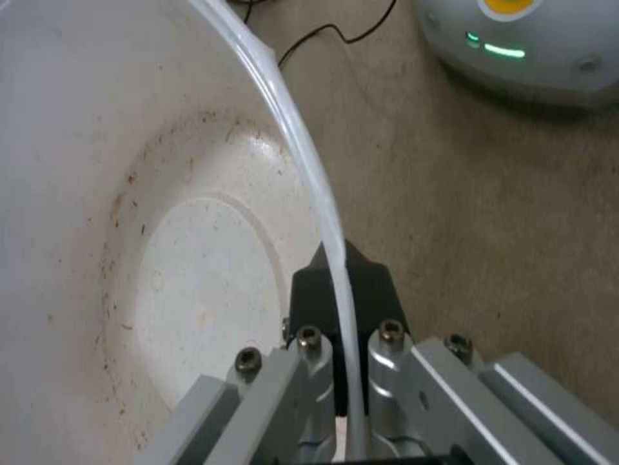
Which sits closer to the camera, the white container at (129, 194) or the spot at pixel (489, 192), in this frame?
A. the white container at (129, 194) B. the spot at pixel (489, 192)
A. the white container at (129, 194)
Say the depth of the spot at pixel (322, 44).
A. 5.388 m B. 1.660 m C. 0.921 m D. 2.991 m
C. 0.921 m
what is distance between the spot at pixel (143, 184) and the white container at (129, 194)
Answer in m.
0.011 m
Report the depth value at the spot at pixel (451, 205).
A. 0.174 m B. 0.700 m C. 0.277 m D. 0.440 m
B. 0.700 m
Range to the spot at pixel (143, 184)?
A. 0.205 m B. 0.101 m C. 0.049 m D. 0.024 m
A. 0.205 m
